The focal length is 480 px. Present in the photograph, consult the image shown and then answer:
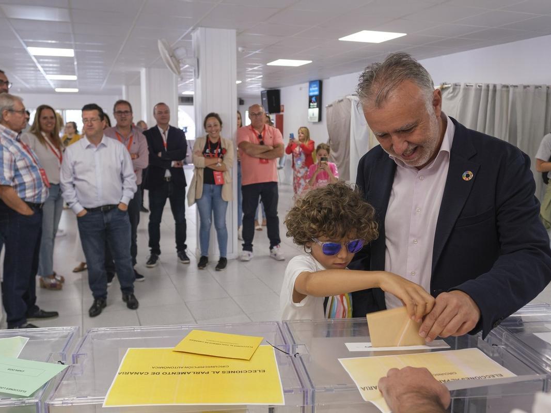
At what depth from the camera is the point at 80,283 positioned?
15.8 feet

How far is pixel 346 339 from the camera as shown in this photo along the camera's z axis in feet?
3.92

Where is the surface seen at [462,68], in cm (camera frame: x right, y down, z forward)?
(303, -224, 778)

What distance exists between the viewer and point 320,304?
5.22 ft

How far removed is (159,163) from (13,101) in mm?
2158

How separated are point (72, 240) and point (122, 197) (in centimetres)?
325

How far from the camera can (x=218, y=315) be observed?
4.03 metres

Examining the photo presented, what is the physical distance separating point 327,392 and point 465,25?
232 inches

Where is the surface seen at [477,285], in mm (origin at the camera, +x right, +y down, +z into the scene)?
(479, 188, 1139)

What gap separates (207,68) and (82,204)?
8.43 feet

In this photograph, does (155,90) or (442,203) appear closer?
(442,203)

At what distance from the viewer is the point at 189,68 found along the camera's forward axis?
1029 centimetres

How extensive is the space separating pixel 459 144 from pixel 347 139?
227 inches

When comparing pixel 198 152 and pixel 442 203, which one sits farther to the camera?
pixel 198 152

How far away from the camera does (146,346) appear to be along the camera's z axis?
1.13 meters

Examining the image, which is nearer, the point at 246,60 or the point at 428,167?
the point at 428,167

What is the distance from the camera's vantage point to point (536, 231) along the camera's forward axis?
1.29m

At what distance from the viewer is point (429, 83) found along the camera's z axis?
1.29 metres

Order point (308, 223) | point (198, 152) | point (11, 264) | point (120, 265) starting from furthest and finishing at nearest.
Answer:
point (198, 152) > point (120, 265) > point (11, 264) > point (308, 223)

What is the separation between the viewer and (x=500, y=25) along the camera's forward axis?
5.68 metres

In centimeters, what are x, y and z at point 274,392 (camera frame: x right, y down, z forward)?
(0, 36, 94)

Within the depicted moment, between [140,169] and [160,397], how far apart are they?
436cm

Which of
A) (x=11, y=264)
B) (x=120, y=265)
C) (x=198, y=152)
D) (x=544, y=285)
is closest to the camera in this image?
(x=544, y=285)
